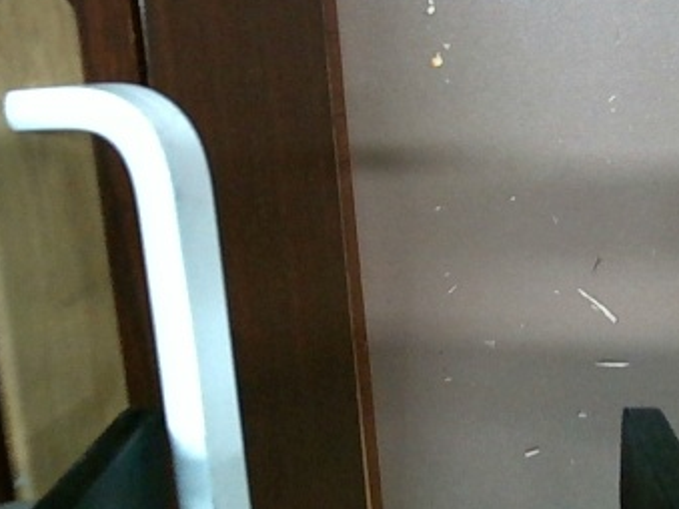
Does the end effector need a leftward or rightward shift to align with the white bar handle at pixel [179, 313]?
I'm going with left.
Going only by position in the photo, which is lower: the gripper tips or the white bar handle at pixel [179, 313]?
The gripper tips are lower in the photo.
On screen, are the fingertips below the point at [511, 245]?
Yes.
